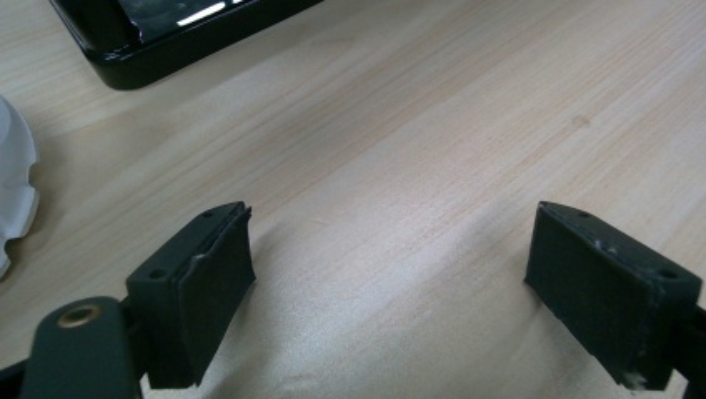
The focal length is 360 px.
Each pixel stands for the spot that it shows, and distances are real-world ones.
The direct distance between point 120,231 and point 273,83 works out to 7.4 cm.
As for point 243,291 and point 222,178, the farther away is point 222,178.
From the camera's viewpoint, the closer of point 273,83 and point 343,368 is point 343,368.
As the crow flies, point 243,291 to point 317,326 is 2.2 cm.
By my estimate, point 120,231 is 10.9 cm from the camera.
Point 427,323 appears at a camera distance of 9.8 cm.
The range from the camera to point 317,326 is 9.7 cm.
